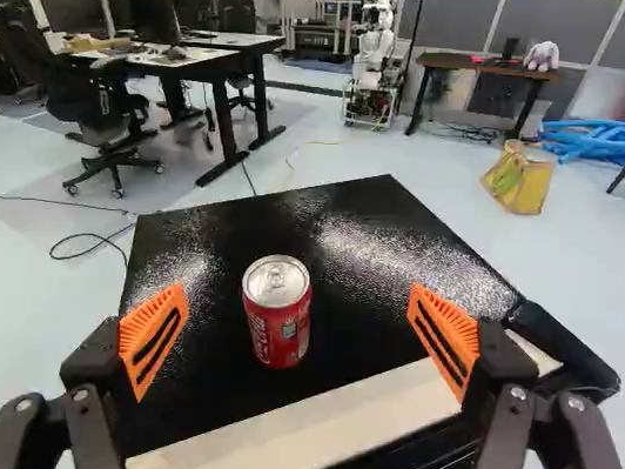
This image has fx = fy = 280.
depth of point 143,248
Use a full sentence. The camera is separated from point 143,248 by 0.40 m.
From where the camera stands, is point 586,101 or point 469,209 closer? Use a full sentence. From the camera's viewpoint, the closer of point 586,101 and point 469,209 is point 469,209.
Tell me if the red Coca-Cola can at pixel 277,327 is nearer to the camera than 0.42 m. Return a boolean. True
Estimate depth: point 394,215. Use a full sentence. From the lens, point 394,215 is about 0.48 m away.
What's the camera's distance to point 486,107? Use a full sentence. The scene depth at point 486,107 is 2.86 m.
